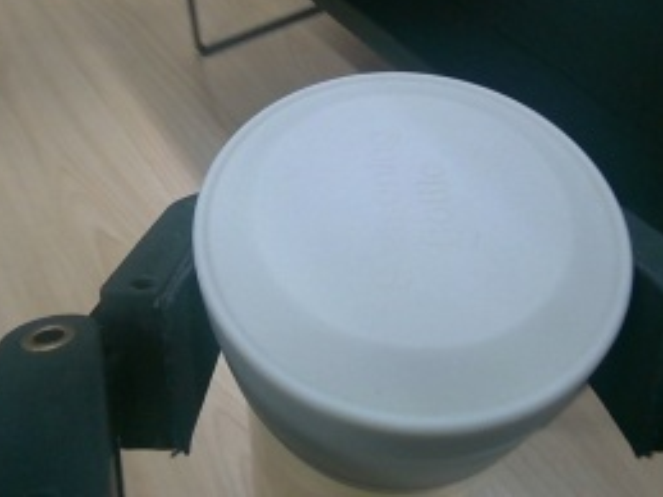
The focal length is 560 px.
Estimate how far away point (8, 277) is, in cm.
42.3
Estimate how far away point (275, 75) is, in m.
0.587
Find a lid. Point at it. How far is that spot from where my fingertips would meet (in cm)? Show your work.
Where the fingertips would meet: pixel (383, 232), depth ≈ 11.2 cm
Lid: pixel (413, 247), depth ≈ 8.2 cm
Ahead = object depth − fingertip depth = 8.2 − 11.2 = -3.0 cm
Right of the fingertips ≈ 0.2 cm
Down from the fingertips ≈ 0.0 cm
Straight-line distance = √(ahead² + right² + down²) = √((-3.0)² + 0.2² + 0.0²) = 3.0 cm
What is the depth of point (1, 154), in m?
0.503
